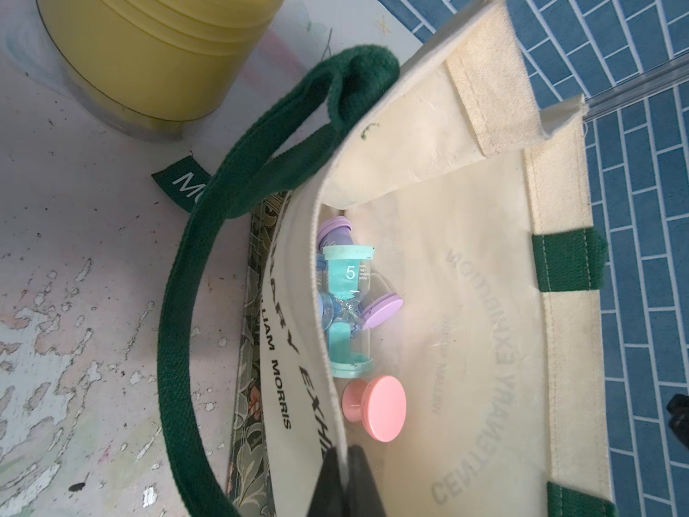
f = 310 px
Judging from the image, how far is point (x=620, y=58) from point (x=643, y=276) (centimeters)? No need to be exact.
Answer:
40 centimeters.
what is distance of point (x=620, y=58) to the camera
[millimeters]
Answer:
604 millimeters.
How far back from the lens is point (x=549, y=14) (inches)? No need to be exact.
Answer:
21 inches.
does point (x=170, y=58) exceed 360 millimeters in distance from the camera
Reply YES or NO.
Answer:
NO.
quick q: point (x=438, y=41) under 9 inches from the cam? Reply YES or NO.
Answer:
YES.
